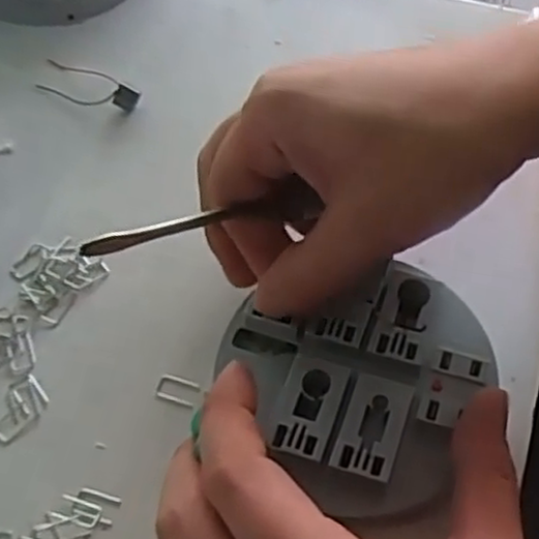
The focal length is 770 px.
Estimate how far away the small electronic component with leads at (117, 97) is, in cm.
36.1
